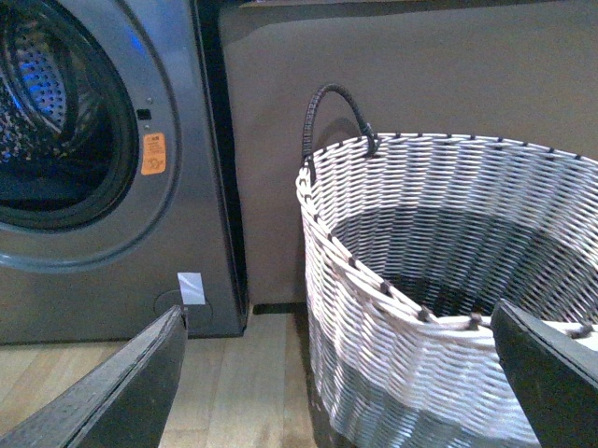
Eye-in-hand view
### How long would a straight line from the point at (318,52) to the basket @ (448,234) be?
approx. 35.2 cm

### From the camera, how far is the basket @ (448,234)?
approx. 61.2 cm

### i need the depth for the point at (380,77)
approx. 48.8 cm

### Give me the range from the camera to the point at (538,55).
approx. 47.7 cm

